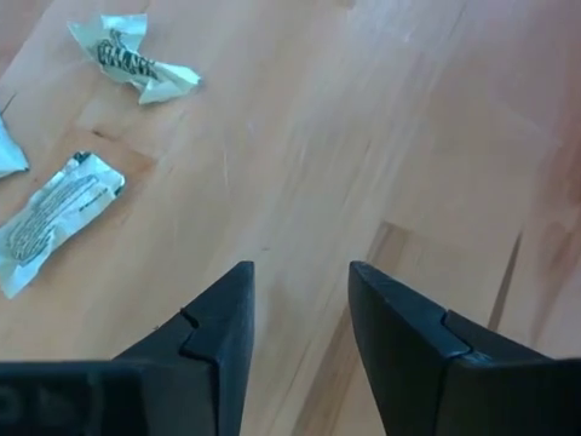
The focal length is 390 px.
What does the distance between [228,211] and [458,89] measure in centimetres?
9.9

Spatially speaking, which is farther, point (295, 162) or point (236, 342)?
point (295, 162)

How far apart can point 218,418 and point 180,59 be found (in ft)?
0.48

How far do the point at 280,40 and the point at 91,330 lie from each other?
0.440 ft

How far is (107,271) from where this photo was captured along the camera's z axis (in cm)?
14.2

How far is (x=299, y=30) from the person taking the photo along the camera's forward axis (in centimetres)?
16.4

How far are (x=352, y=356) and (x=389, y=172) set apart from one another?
6.5 cm

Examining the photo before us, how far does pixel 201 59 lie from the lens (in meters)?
0.16

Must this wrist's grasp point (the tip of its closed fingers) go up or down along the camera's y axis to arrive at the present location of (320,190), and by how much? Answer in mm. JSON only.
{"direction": "up", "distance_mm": 28}

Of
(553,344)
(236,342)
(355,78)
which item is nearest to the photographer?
(236,342)

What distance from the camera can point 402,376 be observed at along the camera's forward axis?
0.08 meters

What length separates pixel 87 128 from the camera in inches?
6.23

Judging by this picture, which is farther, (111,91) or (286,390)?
(111,91)

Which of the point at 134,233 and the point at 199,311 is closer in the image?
the point at 199,311

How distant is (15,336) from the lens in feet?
0.45

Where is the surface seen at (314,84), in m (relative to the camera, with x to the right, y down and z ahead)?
(0.009, -0.053, 0.157)

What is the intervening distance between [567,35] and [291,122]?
0.11m

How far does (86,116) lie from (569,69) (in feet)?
0.62

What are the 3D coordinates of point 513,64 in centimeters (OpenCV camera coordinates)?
(8.5, -5.8, 15.3)

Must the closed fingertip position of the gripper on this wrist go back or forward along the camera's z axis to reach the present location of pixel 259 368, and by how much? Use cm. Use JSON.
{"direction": "forward", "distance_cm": 2.1}

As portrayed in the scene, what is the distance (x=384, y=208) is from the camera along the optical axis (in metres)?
0.14

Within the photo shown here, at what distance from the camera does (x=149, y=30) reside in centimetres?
16.9

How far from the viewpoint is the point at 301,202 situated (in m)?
0.14

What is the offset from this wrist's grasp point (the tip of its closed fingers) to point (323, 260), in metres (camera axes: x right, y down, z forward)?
(0.006, -0.003, 0.029)

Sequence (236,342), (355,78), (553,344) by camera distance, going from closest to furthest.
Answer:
(236,342) < (553,344) < (355,78)

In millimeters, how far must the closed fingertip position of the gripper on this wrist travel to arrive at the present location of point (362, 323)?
20

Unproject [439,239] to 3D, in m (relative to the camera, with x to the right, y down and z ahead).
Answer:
(0.051, 0.007, 0.138)
